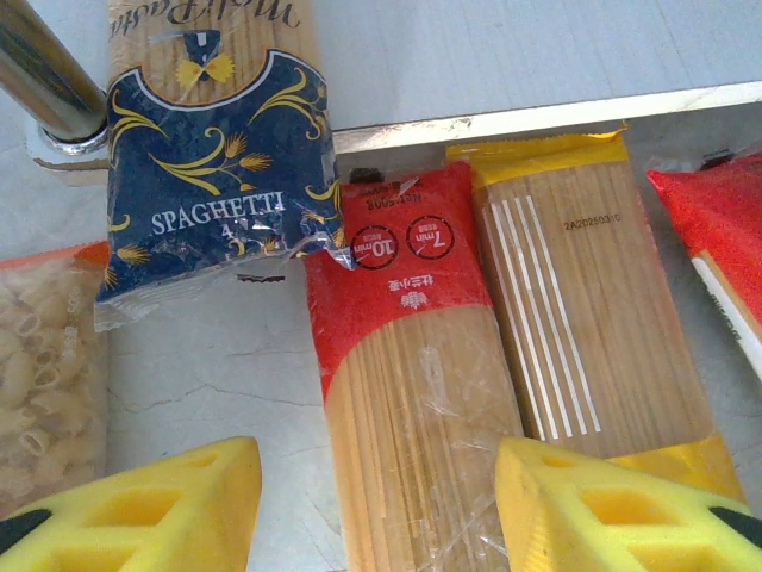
To slide the tan-brown spaghetti pack toward the centre of the photo, which side of it should I push, left or right?
left
Which way should the camera pan to push the tan-brown spaghetti pack further from the centre of the view, right or left?
right
